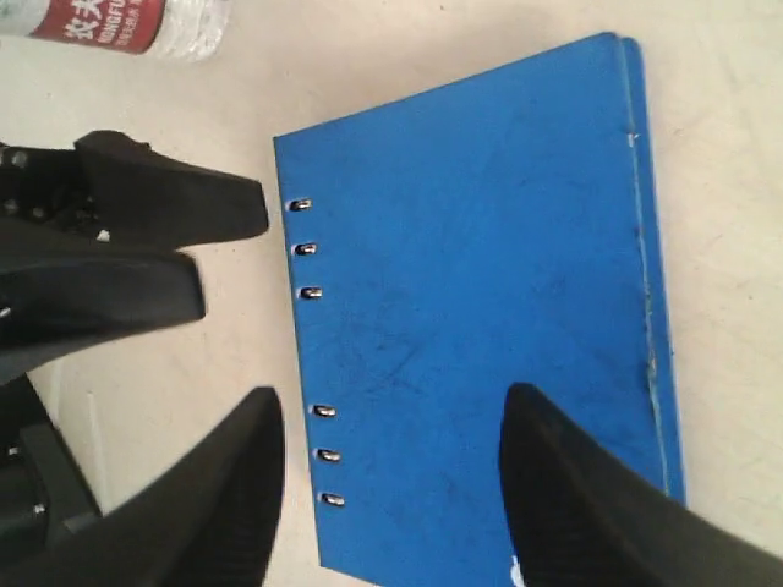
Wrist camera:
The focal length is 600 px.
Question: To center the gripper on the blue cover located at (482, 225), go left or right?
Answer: right

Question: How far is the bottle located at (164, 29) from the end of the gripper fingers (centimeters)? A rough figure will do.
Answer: 25

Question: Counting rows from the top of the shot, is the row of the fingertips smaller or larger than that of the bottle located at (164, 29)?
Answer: larger

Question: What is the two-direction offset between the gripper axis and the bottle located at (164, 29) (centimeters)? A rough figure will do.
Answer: 11 to the left and 8 up

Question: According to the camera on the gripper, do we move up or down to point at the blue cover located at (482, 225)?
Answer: up

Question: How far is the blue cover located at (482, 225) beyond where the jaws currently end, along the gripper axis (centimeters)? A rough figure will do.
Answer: 9

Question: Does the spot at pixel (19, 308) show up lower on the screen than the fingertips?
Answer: no

